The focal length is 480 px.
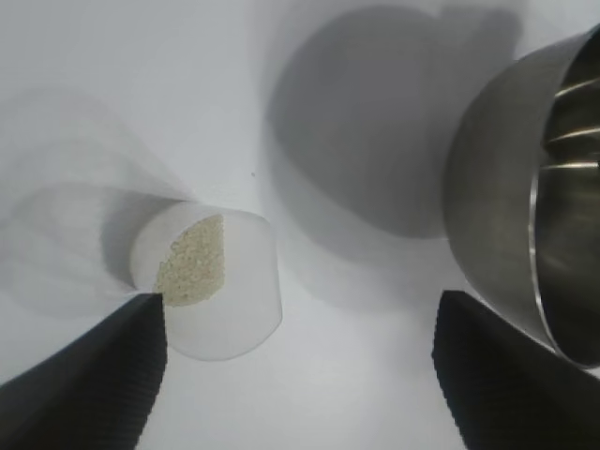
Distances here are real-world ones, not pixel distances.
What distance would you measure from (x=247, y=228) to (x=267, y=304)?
50 mm

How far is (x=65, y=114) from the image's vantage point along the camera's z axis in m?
0.26

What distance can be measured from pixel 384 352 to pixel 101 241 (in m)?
0.24

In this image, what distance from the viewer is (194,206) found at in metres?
0.29

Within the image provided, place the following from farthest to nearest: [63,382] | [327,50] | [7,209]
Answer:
[327,50], [7,209], [63,382]

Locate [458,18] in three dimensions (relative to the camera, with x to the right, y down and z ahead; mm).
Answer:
(123, -157, 394)

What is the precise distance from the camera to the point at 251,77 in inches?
12.28

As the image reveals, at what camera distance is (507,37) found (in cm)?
42.1

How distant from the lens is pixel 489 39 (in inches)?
16.23

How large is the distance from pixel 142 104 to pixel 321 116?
122 mm

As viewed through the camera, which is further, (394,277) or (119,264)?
(394,277)

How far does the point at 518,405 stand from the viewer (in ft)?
0.27

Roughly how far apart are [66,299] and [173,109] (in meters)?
0.12

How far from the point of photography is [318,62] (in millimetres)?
338

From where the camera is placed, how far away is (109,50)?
0.27 meters

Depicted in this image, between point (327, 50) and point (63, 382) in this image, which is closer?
point (63, 382)

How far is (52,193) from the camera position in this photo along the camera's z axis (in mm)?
260

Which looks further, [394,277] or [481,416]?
[394,277]

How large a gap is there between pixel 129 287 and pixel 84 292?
0.02m

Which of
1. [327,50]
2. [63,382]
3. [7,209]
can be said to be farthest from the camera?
[327,50]

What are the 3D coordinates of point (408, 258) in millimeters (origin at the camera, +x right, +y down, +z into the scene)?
(84, 37, 396)

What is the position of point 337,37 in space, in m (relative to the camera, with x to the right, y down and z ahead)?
(0.022, -0.124, 0.343)

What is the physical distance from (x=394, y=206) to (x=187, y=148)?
0.17m
